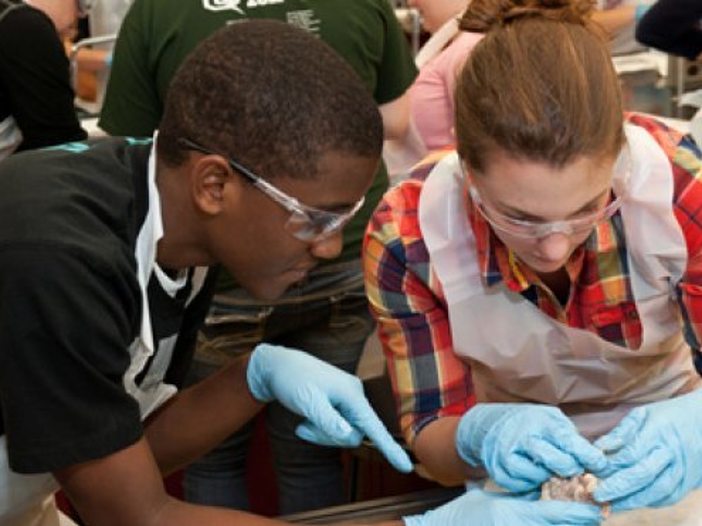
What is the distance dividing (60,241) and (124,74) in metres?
1.00

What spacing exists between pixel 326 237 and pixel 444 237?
339 millimetres

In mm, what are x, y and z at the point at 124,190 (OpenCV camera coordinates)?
(-255, -81, 1165)

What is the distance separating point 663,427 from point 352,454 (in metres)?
1.01

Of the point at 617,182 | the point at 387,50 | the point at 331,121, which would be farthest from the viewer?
the point at 387,50

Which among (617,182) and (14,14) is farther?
(14,14)

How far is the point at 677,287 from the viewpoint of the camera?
1498 mm

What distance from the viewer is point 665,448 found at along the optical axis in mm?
1327

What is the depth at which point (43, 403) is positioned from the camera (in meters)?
1.05

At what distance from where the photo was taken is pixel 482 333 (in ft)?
5.08

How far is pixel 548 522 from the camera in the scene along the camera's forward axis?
1.27m

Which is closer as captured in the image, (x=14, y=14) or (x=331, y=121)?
(x=331, y=121)

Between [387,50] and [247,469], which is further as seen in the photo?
[247,469]

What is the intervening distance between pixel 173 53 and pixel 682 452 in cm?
112

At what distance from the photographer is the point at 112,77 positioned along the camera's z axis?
199cm

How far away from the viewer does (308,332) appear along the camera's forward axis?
2.05 metres

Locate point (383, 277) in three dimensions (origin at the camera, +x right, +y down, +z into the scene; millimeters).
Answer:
(47, 21, 1526)

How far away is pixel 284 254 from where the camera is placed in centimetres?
121

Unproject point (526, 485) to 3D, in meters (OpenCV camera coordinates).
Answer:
(0.23, 0.29, 1.36)

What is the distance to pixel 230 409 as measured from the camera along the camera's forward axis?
145 centimetres

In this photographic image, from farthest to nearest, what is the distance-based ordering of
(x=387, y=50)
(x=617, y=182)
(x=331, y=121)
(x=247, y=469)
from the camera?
(x=247, y=469)
(x=387, y=50)
(x=617, y=182)
(x=331, y=121)

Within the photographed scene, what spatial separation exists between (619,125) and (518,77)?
145 millimetres

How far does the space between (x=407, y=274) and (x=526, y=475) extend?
0.34 metres
